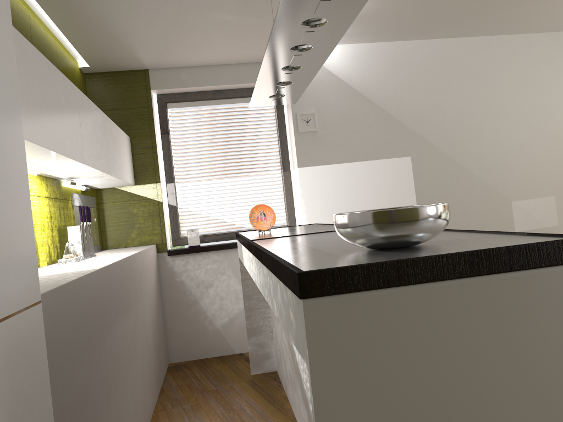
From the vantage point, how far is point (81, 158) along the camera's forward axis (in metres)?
2.63

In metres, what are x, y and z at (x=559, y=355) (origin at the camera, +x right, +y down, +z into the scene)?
(0.59, 0.31, 1.04)

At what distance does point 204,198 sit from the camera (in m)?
4.66

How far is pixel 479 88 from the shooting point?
4734 mm

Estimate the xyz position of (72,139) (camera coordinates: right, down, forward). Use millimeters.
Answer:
(-1069, -368, 2498)

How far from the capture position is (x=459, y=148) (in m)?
4.69

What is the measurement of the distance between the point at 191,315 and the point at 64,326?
2828 mm

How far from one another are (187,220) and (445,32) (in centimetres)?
298

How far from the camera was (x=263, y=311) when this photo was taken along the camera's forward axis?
3873mm

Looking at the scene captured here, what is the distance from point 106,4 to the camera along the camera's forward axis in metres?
3.06

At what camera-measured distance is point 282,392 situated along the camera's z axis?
342cm

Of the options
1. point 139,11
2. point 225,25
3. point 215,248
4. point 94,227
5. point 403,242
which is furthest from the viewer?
point 215,248

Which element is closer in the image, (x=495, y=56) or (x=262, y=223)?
(x=262, y=223)

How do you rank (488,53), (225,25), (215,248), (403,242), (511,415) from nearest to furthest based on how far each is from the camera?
(511,415), (403,242), (225,25), (215,248), (488,53)

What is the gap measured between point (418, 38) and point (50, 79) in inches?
137

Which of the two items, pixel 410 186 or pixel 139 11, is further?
pixel 410 186

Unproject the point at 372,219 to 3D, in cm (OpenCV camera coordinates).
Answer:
(22, 2, 120)

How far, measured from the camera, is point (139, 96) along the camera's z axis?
4403 millimetres

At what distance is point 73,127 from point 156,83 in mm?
2030

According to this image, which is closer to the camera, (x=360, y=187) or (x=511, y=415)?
(x=511, y=415)

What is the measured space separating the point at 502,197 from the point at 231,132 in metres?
2.71

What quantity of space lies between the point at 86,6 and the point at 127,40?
0.63m

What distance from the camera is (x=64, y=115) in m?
2.40
